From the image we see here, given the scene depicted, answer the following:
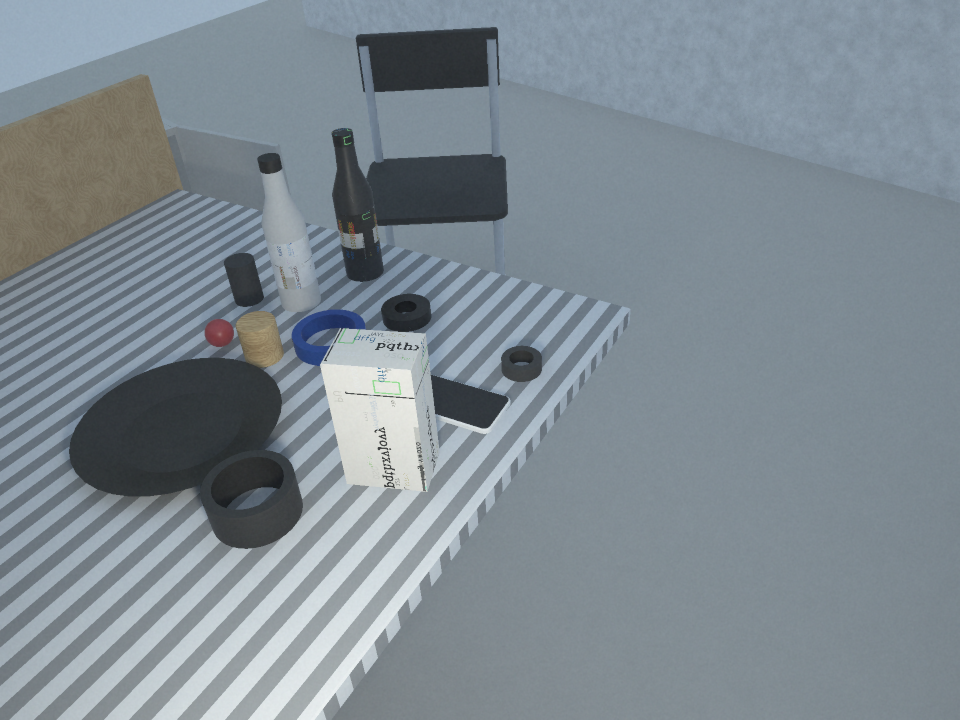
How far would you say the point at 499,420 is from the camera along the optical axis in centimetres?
95.6

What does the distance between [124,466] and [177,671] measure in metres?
0.297

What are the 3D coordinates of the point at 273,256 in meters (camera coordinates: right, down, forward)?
(-0.295, -0.148, 1.119)

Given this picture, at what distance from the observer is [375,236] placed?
3.940 feet

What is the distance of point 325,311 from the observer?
1.125 metres

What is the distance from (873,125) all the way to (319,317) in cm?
288.6

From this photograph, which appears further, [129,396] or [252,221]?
[252,221]

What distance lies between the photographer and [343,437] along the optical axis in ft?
2.751

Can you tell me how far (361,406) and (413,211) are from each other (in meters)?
1.520

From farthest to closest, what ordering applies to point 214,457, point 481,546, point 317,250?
point 481,546 > point 317,250 > point 214,457

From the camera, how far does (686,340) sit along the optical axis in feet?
8.058

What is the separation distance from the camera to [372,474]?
867 millimetres

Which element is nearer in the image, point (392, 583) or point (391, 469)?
point (392, 583)

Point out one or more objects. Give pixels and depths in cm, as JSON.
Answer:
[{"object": "ball", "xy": [219, 332], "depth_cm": 108.4}, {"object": "plate", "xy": [174, 426], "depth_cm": 97.3}]

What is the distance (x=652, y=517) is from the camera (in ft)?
6.233

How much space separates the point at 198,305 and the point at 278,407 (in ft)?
1.082

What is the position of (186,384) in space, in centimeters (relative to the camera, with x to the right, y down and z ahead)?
(-38.6, 3.2, 103.2)

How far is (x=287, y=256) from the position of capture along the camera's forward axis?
43.82 inches
